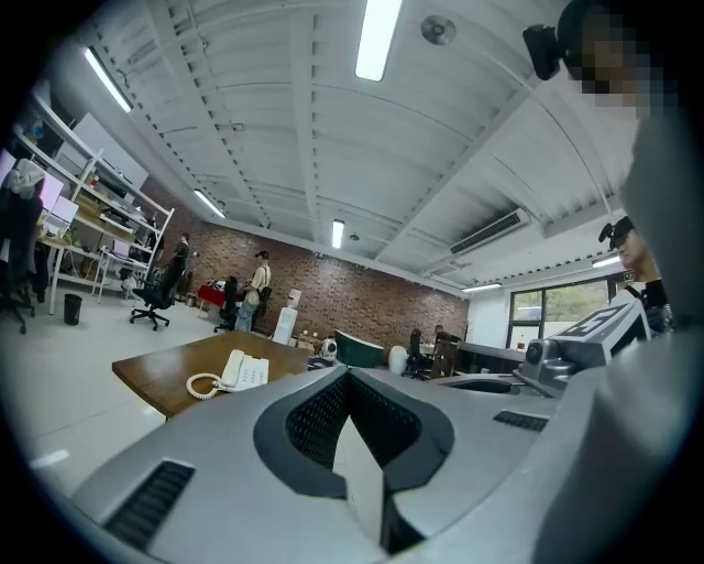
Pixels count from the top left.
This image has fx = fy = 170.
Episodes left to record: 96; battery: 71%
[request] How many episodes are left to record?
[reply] 96 episodes
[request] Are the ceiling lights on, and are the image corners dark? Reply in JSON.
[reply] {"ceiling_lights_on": true, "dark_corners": true}
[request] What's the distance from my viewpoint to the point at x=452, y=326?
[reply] Roughly 4.15m
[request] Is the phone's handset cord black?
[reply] No, the cord is white.
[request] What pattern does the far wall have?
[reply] Reddish-brown brickwork
